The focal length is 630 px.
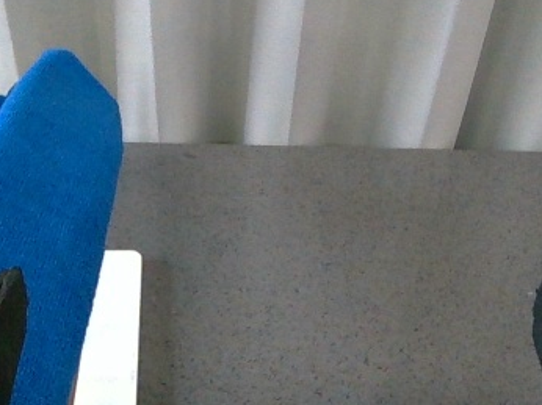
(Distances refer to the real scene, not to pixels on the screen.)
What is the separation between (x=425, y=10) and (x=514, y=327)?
12.60 inches

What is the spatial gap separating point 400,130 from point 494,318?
0.272 meters

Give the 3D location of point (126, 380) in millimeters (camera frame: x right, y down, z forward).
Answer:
(-97, 119, 416)

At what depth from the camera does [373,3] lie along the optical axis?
0.641 metres

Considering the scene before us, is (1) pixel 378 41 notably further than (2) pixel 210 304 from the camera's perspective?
Yes

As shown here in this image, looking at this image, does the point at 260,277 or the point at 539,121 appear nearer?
the point at 260,277

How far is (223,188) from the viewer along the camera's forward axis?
2.048 ft

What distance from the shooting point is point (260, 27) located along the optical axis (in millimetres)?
620

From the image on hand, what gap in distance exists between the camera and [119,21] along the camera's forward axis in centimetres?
60.5

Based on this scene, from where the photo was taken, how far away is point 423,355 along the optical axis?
46.8cm

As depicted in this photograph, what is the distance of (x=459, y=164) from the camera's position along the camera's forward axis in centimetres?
70.9

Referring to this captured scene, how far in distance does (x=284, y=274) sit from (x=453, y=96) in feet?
1.003

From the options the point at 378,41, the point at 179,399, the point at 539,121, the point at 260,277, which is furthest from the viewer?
the point at 539,121

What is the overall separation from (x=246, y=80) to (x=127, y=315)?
30.4cm

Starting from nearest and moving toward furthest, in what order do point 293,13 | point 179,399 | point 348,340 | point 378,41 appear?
point 179,399, point 348,340, point 293,13, point 378,41

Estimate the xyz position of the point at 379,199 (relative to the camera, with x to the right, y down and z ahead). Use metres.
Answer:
(0.107, -0.004, 0.635)

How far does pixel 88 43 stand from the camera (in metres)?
0.635

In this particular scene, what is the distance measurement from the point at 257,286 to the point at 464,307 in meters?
0.165

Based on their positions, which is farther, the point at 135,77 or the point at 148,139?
the point at 148,139

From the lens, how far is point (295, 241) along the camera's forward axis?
0.564 m

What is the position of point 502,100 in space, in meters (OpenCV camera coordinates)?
(0.263, -0.117, 0.731)

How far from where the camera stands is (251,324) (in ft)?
1.557

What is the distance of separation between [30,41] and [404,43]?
38.5 centimetres
